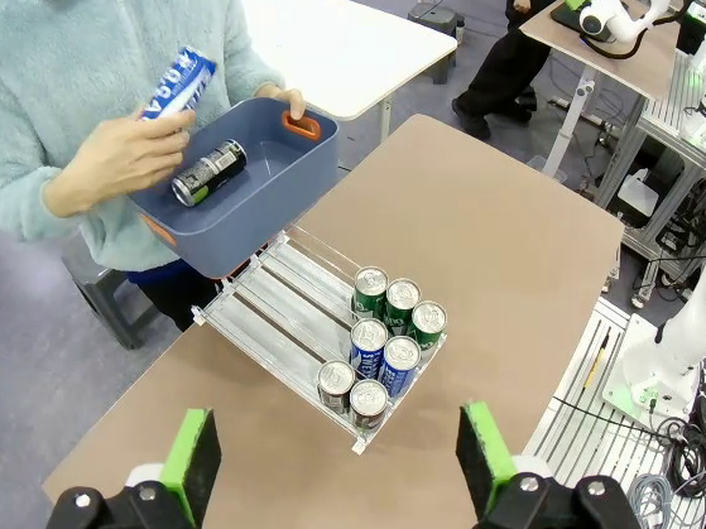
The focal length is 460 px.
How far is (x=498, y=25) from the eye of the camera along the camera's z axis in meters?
3.275

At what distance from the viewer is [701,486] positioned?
2.357 ft

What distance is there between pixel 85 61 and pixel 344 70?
86.4 cm

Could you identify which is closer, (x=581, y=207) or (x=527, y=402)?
(x=527, y=402)

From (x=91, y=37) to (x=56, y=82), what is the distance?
7.9cm

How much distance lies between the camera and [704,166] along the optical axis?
1348 millimetres

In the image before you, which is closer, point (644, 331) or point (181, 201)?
point (181, 201)

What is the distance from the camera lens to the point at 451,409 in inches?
28.18

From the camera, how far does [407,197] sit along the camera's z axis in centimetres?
96.5

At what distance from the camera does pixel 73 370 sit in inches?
63.56

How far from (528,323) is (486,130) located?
1889 mm

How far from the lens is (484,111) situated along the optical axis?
229.7 centimetres

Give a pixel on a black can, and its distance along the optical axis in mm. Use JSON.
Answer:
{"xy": [209, 174], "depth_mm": 639}

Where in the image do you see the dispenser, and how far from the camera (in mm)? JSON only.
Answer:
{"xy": [281, 299], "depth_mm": 816}

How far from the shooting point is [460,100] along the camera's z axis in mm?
2324

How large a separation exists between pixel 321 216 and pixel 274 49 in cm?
71.4

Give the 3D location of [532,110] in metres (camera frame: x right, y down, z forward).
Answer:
(1.107, -0.949, 2.555)

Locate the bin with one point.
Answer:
[250,193]

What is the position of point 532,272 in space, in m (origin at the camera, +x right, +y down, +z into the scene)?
(0.360, 0.014, 0.868)

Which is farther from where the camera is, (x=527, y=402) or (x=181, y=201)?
(x=527, y=402)
